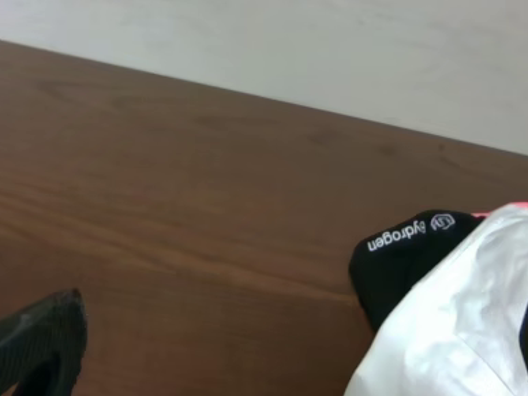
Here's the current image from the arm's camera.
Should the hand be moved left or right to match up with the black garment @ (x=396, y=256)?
right
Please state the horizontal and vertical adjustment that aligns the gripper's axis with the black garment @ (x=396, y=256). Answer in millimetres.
right: 68 millimetres and down: 127 millimetres
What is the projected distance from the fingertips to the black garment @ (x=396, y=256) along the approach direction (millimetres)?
199 millimetres
